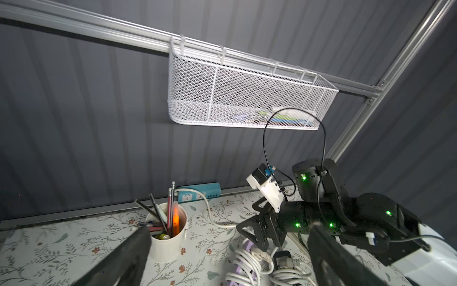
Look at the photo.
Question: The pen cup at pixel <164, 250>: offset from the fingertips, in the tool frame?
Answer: Left by 152 mm, down by 297 mm, forward by 168 mm.

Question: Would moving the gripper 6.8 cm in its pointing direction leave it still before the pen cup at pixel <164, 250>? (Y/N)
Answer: Y.

